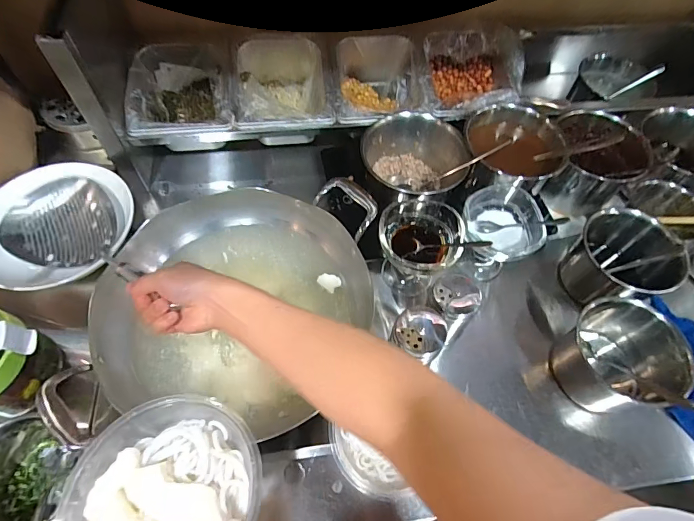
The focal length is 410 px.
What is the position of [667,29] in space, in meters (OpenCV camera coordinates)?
(0.803, -0.578, 1.026)

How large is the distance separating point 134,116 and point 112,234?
0.610 feet

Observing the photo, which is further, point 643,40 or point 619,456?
point 643,40

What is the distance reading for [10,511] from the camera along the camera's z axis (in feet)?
1.510

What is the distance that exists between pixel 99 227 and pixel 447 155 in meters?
0.554

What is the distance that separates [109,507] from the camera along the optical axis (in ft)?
1.035

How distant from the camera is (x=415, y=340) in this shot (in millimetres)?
478

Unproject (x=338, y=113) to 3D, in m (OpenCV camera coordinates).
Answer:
(-0.015, -0.238, 0.665)

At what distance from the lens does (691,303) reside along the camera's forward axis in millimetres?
675

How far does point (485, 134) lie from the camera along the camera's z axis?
664 millimetres

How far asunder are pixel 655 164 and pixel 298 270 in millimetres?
595

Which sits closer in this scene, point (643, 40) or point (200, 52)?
point (200, 52)

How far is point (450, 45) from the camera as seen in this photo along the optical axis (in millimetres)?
723

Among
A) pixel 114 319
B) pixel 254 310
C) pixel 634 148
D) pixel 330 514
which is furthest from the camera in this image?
pixel 634 148

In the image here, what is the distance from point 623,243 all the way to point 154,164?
797 millimetres

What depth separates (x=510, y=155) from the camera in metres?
0.678

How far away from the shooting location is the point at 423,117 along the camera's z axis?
0.600 m

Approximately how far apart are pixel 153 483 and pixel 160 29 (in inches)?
32.03

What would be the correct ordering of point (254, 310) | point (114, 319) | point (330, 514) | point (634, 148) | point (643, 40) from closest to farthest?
point (254, 310) < point (330, 514) < point (114, 319) < point (634, 148) < point (643, 40)

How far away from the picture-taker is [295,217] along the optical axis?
62.9 centimetres

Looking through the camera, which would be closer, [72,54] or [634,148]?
[72,54]

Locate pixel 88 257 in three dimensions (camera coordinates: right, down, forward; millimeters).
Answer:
(-379, -5, 600)

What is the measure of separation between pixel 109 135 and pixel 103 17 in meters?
0.178
